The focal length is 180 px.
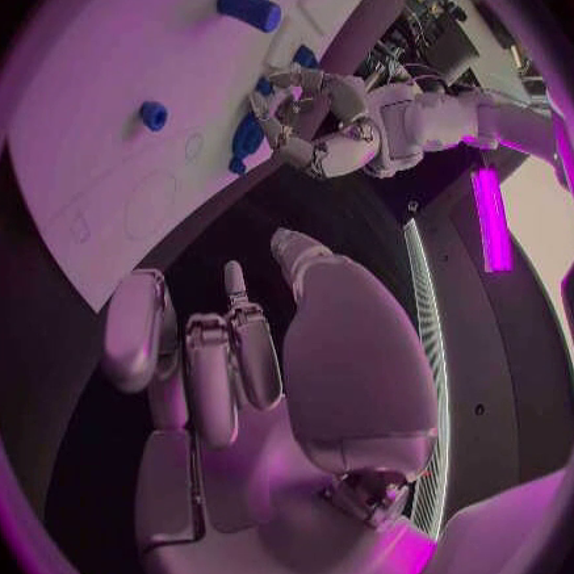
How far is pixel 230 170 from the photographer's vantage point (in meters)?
0.237

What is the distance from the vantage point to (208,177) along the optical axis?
0.665 feet

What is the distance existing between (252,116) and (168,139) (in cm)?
12.2

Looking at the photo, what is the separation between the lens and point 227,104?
14.0 cm

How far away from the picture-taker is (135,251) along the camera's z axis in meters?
0.145

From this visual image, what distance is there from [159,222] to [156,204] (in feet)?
0.084

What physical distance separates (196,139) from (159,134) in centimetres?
4.8

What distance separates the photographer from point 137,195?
110mm

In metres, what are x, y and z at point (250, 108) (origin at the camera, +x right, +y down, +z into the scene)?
(-0.045, -0.180, 0.177)

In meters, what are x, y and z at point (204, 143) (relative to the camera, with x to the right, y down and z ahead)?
(-0.087, -0.122, 0.152)

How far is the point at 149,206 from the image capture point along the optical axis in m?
0.132

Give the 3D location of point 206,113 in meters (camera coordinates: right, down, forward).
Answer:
(-0.074, -0.130, 0.125)

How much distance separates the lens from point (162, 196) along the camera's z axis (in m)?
0.143

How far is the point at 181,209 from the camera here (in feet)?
0.622

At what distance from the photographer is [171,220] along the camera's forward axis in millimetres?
181
